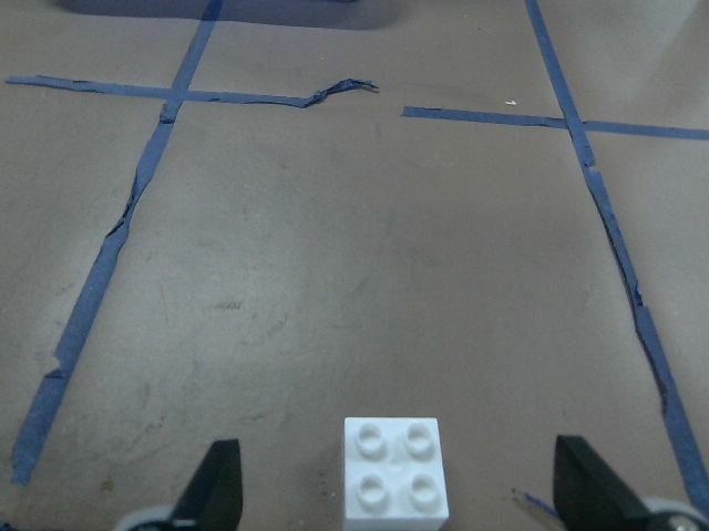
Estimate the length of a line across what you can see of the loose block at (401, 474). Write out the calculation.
True span ≈ 3.2 cm
Edge pixels: (343, 474), (443, 474)
Apparent span = 443 − 343 = 100 px
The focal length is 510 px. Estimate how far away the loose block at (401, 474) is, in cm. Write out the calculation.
Distance from the camera = focal length × true span / apparent span = 510 × 3.2 / 100 = 16.3 cm
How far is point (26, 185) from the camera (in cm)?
25.3
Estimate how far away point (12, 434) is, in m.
0.182
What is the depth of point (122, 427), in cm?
18.6
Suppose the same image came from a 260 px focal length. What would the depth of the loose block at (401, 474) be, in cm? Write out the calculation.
Distance from the camera = focal length × true span / apparent span = 260 × 3.2 / 100 = 8.3 cm
